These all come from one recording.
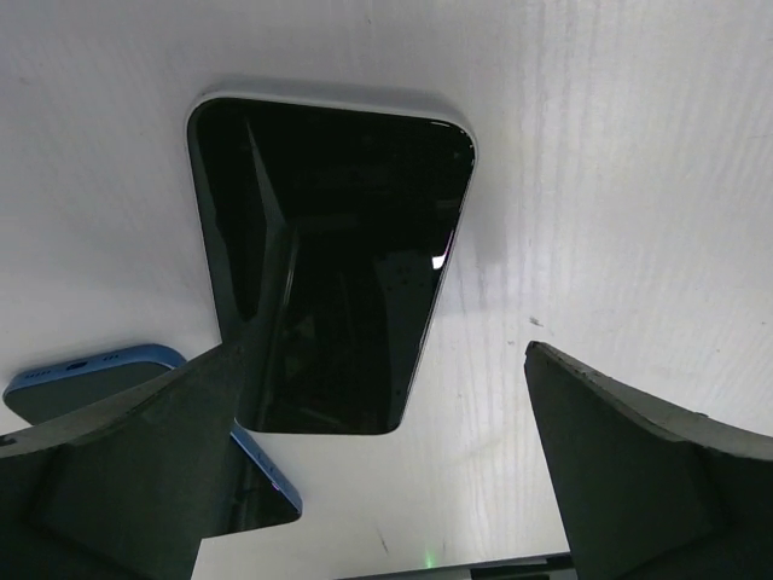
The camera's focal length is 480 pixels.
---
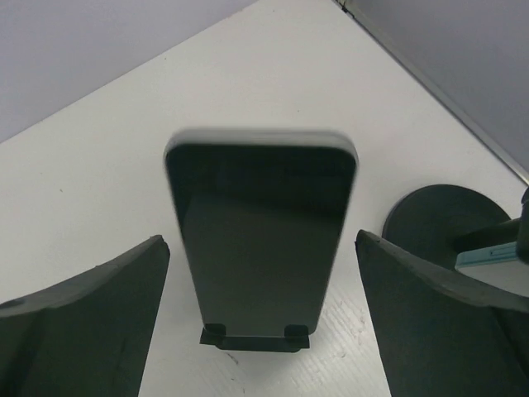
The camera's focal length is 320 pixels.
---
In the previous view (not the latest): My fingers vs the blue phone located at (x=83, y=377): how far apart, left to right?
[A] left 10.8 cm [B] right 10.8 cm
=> [A] left 10.8 cm
